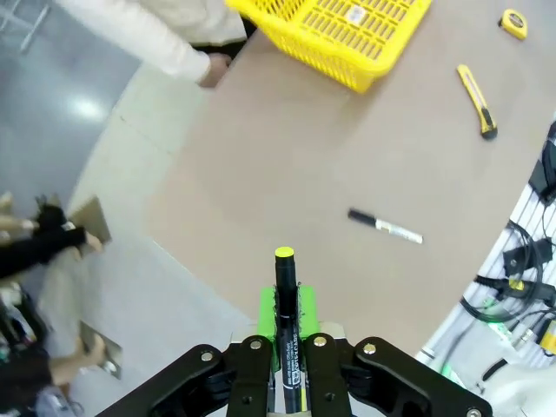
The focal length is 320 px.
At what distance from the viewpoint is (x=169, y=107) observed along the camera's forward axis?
5.110 feet

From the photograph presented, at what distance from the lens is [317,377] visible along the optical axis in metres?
0.084

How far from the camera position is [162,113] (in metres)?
1.569

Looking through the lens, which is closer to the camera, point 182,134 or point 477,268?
point 477,268

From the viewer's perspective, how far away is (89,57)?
169.8 cm

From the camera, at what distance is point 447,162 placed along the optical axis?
48.8 cm

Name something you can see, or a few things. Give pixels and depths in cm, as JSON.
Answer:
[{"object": "basket", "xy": [347, 36], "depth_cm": 50.8}, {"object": "thin dark pen", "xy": [285, 276], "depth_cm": 13.5}]

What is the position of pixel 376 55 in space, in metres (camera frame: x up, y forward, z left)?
(0.284, 0.500, -0.180)

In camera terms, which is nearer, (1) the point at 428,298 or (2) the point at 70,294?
(1) the point at 428,298

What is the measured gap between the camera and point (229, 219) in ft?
1.877

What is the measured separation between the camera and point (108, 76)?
166.0 cm

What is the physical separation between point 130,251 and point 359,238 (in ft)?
4.948

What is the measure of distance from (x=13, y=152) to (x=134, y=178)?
1443 mm

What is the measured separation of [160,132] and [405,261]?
4.784 feet

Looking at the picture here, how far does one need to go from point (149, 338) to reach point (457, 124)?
6.056ft

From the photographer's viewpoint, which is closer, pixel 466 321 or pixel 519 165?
pixel 519 165

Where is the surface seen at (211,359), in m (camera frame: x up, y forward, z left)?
(-0.049, 0.095, 0.022)

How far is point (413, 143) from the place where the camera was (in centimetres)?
50.0
